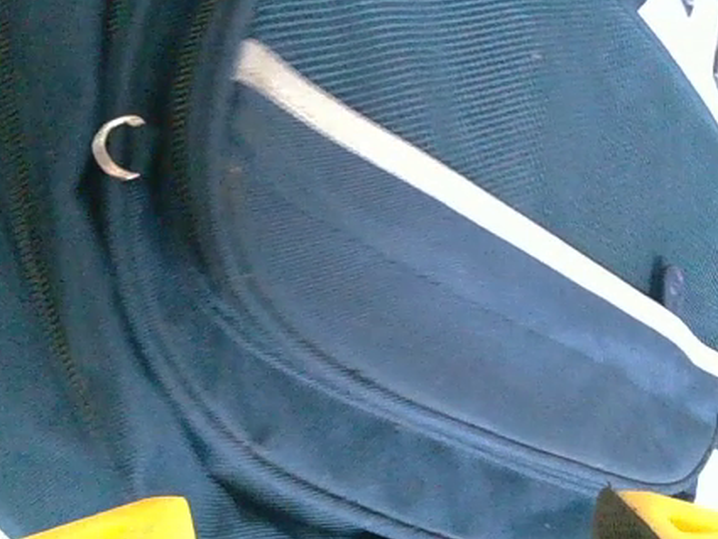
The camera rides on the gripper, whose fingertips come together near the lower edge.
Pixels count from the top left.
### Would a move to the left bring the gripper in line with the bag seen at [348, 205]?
Yes.

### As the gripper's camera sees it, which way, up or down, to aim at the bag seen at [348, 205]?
Up.

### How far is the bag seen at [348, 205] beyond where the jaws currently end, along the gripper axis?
7.6 cm.

